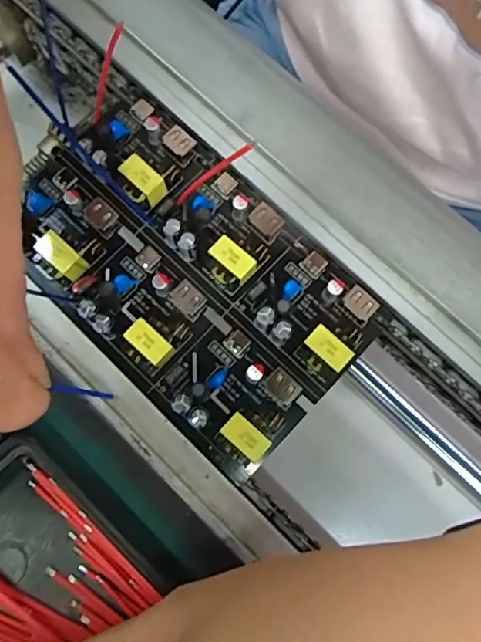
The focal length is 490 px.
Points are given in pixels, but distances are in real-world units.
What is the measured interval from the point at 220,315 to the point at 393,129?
0.594 ft

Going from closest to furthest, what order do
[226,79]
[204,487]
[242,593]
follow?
[242,593]
[204,487]
[226,79]

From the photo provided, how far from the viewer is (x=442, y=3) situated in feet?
0.72

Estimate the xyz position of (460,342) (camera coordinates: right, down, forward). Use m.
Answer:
(0.088, 0.009, 0.197)

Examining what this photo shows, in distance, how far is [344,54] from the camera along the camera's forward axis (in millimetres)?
275

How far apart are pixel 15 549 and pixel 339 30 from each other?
28.4 centimetres

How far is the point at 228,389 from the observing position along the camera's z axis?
0.20 metres

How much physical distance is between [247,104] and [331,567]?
178 millimetres

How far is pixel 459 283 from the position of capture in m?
0.19

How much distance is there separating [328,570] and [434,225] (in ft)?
0.46

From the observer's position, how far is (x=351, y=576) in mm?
108

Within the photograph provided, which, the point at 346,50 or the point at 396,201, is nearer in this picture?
the point at 396,201

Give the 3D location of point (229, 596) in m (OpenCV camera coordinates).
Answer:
(-0.002, 0.059, 0.106)

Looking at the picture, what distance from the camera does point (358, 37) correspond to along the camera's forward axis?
0.855 feet

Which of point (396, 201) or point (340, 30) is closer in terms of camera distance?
point (396, 201)

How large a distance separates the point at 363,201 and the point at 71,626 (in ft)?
0.61

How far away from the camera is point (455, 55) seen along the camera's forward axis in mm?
225

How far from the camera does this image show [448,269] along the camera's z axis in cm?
19.3

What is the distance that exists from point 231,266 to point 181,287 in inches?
0.90

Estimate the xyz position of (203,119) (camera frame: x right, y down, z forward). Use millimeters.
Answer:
(-16, -88, 215)

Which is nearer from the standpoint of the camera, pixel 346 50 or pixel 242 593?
pixel 242 593

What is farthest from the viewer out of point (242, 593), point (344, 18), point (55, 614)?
point (344, 18)

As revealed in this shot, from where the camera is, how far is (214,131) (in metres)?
0.21
